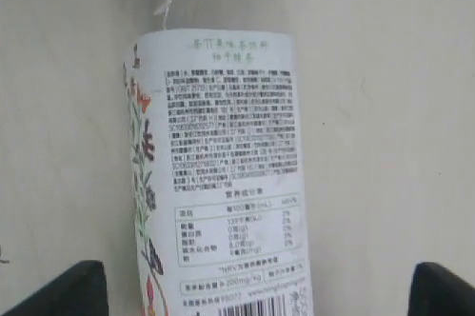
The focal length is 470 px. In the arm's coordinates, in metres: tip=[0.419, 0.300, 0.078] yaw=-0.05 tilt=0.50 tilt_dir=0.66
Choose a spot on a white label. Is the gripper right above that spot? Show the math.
White label: at (226, 204)
Spot straight below the gripper: (213, 259)
Offset right in the picture ≈ 0.004 m
Offset up in the picture ≈ 0.017 m
Picture right, in the arm's axes = (cos(yaw), sin(yaw)) = (cos(-0.05), sin(-0.05)) = (0.999, -0.050)
Picture up, in the arm's axes = (-sin(yaw), cos(yaw)) = (0.050, 0.999)
Move = offset right × picture right + offset up × picture up = 0.004 × (0.999, -0.050) + 0.017 × (0.050, 0.999) = (0.005, 0.017) m
New position = tip + move = (0.419, 0.300) + (0.005, 0.017) = (0.424, 0.317) m
Length of the move = √(0.005² + 0.017²) = 0.018 m
Lined up (within 0.02 m)? 0.018 < 0.02, so yes
